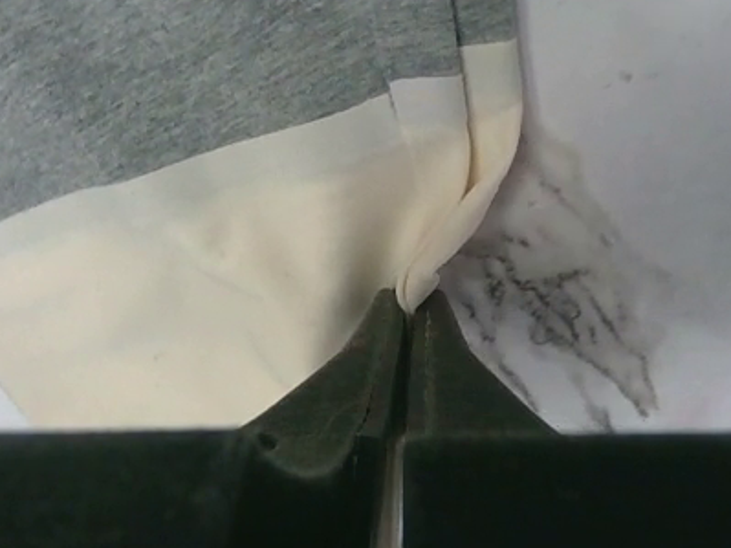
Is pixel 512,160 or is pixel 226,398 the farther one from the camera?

pixel 226,398

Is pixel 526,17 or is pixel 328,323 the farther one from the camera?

pixel 328,323

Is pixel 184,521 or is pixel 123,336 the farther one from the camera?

pixel 123,336

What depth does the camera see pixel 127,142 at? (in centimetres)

15.0 cm

